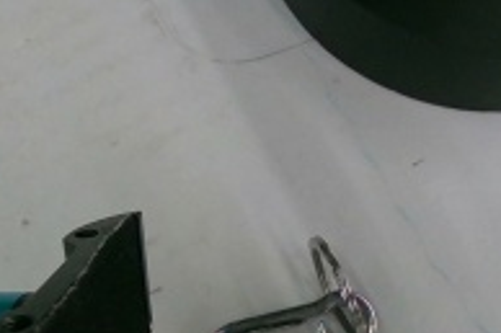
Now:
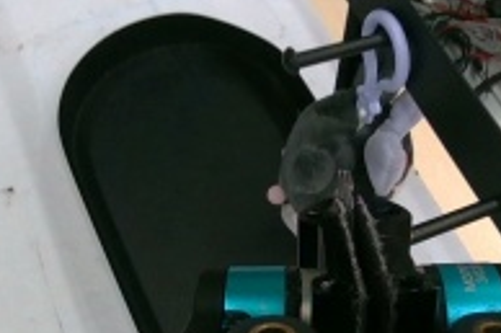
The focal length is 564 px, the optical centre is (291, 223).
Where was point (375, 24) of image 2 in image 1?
out of view
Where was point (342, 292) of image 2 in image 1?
on the gripper
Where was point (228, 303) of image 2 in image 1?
on the gripper
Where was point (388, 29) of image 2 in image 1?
out of view
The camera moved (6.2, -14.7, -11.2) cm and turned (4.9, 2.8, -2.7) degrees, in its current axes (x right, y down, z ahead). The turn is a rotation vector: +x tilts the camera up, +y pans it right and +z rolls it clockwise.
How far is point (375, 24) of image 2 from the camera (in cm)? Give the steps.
Match in image 1: out of view, so can't triangulate
Depth ≈ 18.9 cm
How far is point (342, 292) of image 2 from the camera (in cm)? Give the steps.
Match in image 1: it moves with the camera, so can't triangulate
Depth ≈ 8.5 cm
